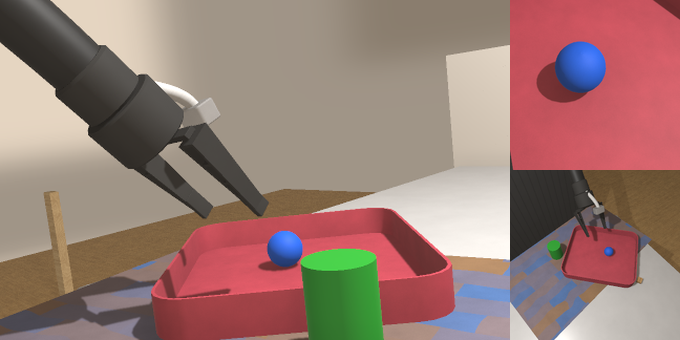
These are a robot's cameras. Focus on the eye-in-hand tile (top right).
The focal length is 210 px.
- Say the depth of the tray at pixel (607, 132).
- 18.1 centimetres
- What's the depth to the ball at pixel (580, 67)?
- 15.8 centimetres
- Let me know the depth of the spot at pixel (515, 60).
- 19.9 centimetres
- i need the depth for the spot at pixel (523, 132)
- 17.2 centimetres
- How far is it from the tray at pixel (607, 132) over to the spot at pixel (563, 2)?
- 15.0 centimetres
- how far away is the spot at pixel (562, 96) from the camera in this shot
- 18.9 centimetres
